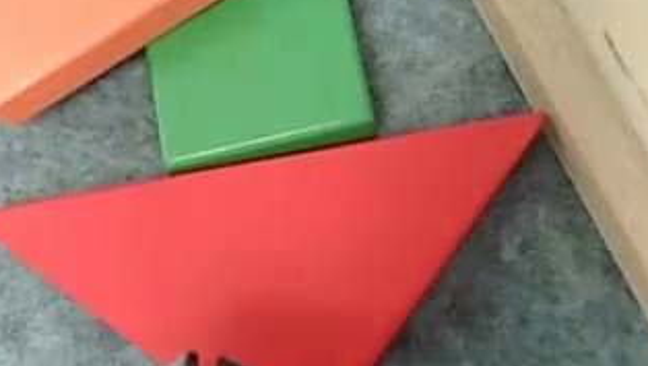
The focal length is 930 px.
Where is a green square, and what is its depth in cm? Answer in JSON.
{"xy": [258, 79], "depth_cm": 16.0}
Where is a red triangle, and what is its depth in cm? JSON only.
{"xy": [281, 265], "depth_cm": 15.0}
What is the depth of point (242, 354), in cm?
14.5
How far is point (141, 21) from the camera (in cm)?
15.9
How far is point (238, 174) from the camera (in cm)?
15.5
